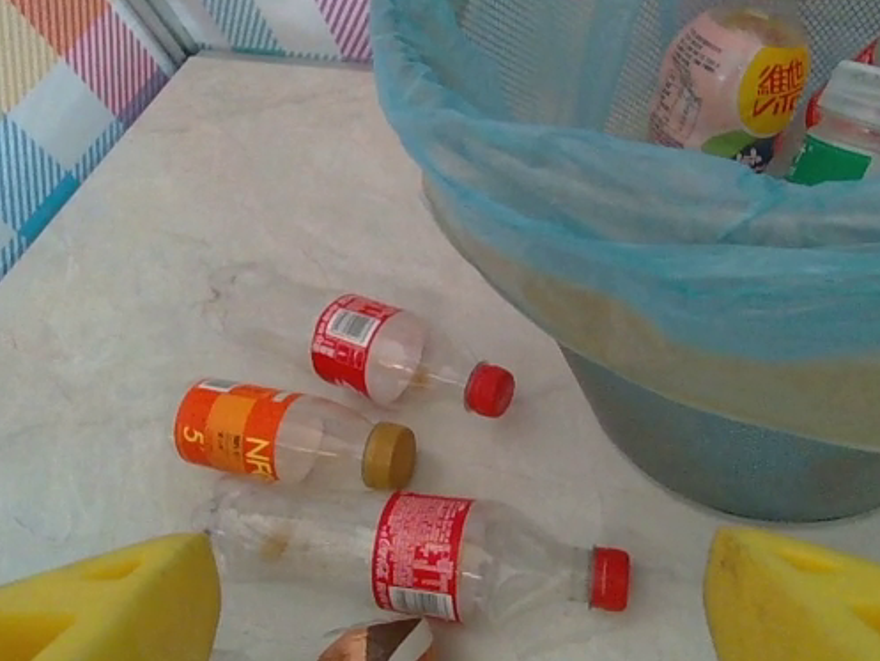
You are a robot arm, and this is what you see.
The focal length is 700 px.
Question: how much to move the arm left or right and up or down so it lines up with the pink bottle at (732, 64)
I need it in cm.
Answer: 12.7 cm to the right and 3.2 cm up, then it's aligned.

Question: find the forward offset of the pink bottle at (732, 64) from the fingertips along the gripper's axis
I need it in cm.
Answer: Close to 26.4 cm.

